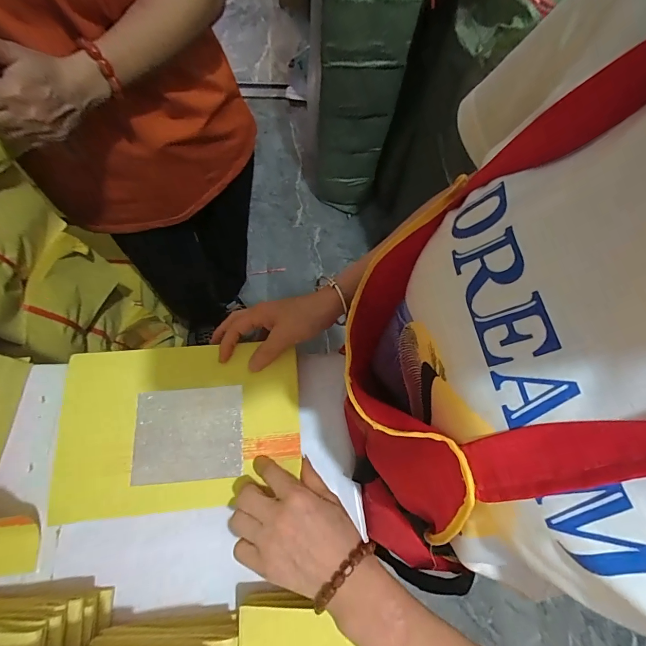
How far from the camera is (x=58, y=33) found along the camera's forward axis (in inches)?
15.48

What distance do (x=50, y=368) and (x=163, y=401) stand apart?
0.158 metres

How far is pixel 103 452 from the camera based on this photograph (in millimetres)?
354

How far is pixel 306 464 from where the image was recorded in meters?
0.346

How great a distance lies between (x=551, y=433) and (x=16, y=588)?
0.460m

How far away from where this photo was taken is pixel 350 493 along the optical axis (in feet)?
1.231

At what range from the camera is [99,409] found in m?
0.367

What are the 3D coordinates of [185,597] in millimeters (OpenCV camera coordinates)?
(-129, 258, 340)

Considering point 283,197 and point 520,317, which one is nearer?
point 520,317

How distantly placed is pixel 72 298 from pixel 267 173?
1231mm

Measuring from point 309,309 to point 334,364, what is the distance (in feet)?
0.270

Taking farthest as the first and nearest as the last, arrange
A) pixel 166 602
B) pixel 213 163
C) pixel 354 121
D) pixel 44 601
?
pixel 354 121 → pixel 213 163 → pixel 166 602 → pixel 44 601

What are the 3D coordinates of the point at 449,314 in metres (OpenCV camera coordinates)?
(0.062, -0.004, 0.176)

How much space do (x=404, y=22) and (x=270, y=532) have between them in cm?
118.2

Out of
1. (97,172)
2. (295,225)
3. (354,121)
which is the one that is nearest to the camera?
(97,172)

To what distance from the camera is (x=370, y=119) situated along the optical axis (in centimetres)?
123.1

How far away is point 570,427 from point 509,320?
0.047 meters

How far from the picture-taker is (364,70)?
1038mm

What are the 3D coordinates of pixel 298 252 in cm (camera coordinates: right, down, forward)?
(-10.7, -30.5, 155.7)

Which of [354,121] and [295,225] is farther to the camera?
[295,225]

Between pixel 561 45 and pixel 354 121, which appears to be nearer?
pixel 561 45

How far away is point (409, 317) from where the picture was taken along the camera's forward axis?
21.0 cm

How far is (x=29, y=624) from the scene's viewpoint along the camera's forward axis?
0.881 feet
